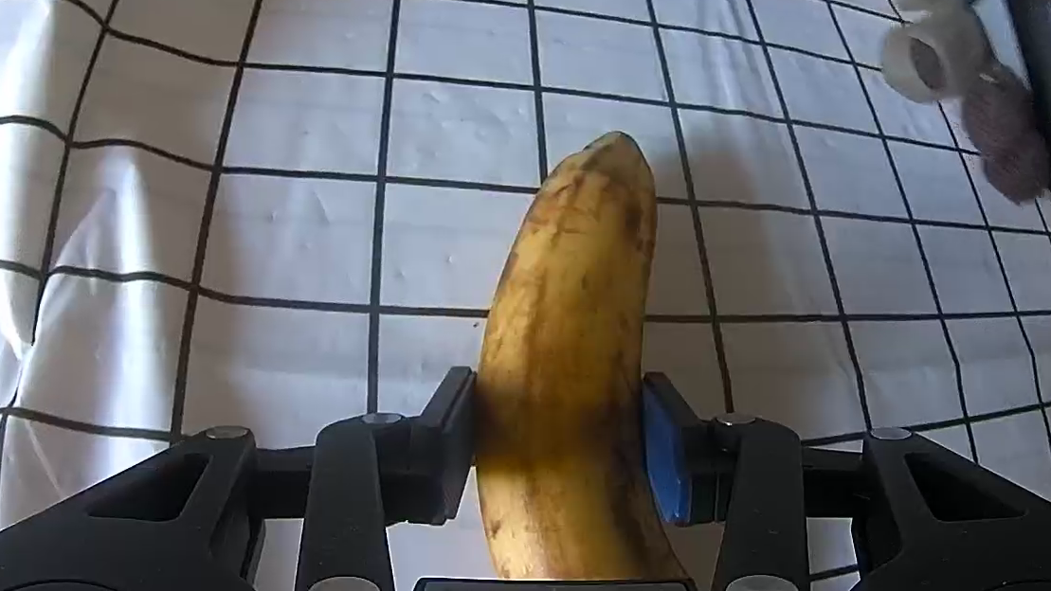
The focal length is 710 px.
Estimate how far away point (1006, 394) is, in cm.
21.5
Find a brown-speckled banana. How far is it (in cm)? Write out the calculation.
Location: (574, 349)
Edge pixels: (476, 370), (641, 356)
Size in the image = √((641 − 476)² + (370 − 356)²) = 166 px
Physical size ≈ 3.3 cm
Distance from the camera = focal length × physical size ÷ size in the image = 710 × 3.3 ÷ 166 = 14.1 cm
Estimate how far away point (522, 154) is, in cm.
21.2
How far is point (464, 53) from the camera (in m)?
0.227
